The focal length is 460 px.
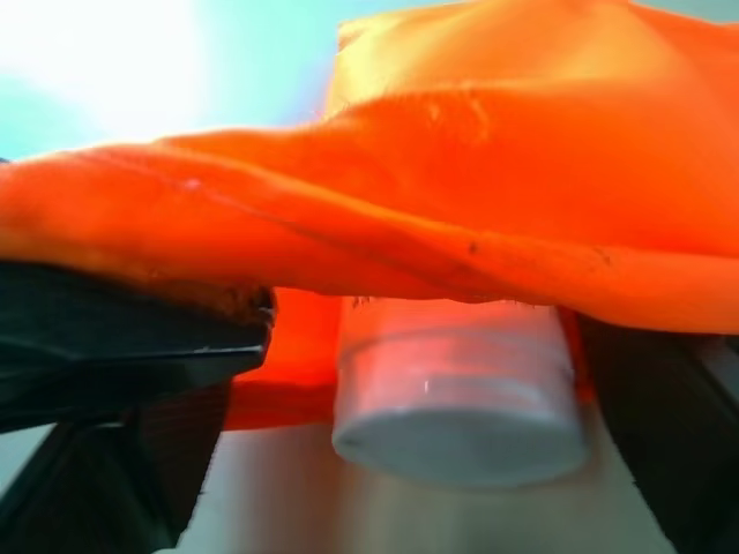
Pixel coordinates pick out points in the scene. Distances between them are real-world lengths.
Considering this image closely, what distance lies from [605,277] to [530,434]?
34 mm

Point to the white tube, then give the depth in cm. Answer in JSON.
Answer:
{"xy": [455, 391], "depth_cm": 7.3}

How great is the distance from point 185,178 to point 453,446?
0.204ft

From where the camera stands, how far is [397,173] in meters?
0.06

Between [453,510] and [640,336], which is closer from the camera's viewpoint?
[640,336]

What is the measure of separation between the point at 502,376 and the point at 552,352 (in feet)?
0.04

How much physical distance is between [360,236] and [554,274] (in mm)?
24

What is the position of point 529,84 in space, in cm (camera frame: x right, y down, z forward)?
(2.3, -2.7, 6.3)

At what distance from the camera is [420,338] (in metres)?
0.08

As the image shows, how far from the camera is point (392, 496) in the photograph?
0.322ft

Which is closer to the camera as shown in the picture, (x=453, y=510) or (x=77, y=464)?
(x=77, y=464)

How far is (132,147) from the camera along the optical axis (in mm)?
54

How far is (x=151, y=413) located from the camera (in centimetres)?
6.0

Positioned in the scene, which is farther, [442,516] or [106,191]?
[442,516]

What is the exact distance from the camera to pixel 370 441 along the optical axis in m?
0.08

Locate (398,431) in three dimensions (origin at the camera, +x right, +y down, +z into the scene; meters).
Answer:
(0.006, 0.027, 0.078)

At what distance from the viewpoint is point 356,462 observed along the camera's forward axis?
0.287 feet

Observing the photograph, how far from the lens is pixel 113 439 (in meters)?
0.06
